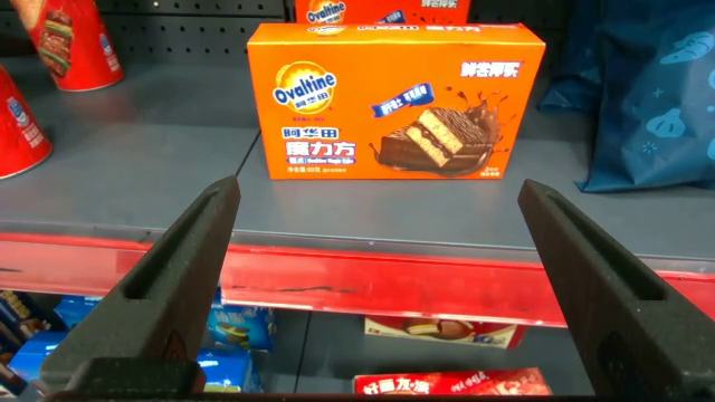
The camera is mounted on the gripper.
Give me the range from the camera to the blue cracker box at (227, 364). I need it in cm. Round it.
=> Somewhere near 49 centimeters.
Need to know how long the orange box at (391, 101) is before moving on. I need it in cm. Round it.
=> My estimate is 19 centimeters.
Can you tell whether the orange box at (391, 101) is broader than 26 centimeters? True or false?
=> False.
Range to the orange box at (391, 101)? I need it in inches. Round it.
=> I'd say 10 inches.
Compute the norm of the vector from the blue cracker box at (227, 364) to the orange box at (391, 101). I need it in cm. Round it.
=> Approximately 42 centimeters.
